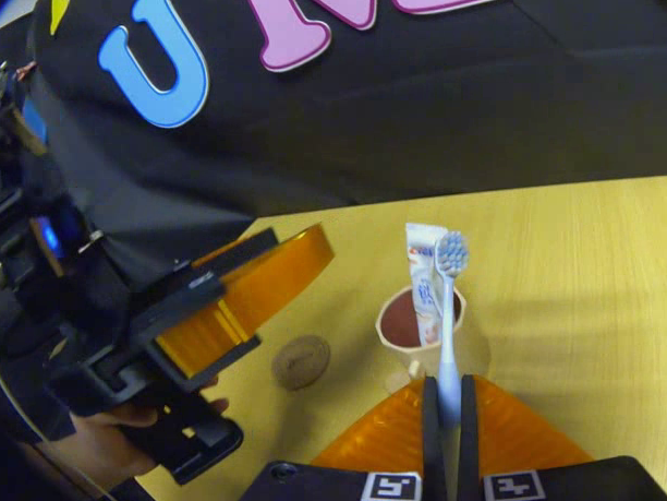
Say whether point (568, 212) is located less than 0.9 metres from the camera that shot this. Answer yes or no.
Yes
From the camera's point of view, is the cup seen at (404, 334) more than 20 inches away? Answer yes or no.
No
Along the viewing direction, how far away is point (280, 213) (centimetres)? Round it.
The camera is 85 centimetres from point (280, 213).
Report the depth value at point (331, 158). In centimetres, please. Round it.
Looks like 60 centimetres.
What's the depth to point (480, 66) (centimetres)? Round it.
The depth is 34 centimetres.
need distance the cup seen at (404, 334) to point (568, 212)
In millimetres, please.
I get 321 millimetres.
